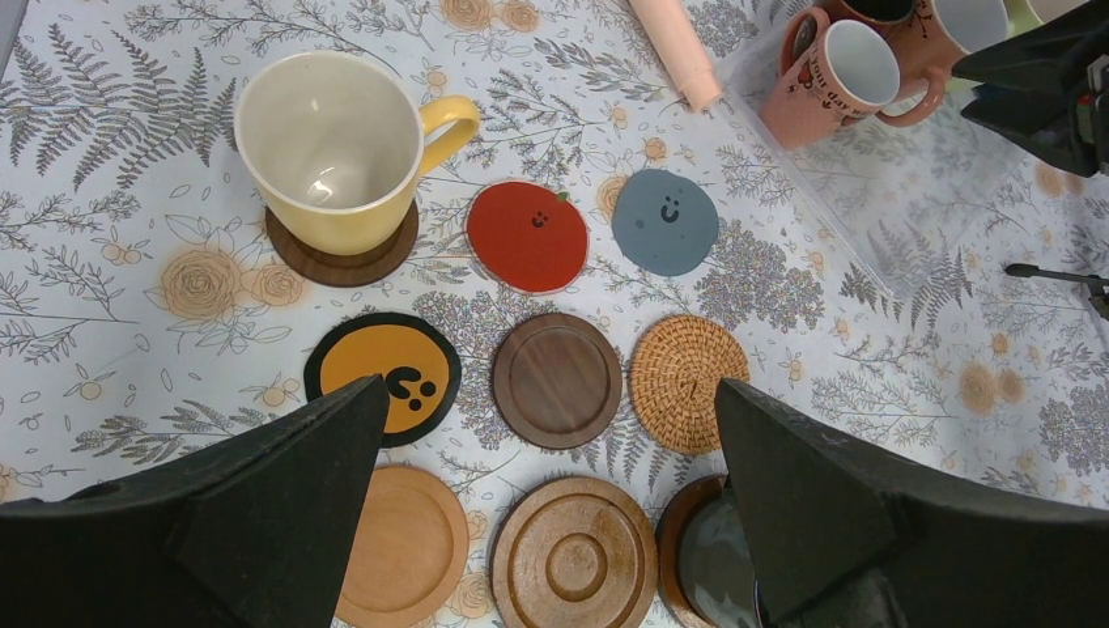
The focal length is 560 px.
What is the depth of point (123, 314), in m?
0.308
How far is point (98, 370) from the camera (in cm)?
30.0
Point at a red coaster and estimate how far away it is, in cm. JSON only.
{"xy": [525, 225], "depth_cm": 38.9}
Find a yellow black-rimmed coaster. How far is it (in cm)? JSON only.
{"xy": [390, 346], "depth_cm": 34.7}
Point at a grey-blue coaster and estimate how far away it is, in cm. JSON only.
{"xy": [663, 221], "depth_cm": 42.6}
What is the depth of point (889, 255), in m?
0.493
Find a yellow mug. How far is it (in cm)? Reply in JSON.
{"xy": [332, 130], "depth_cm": 31.5}
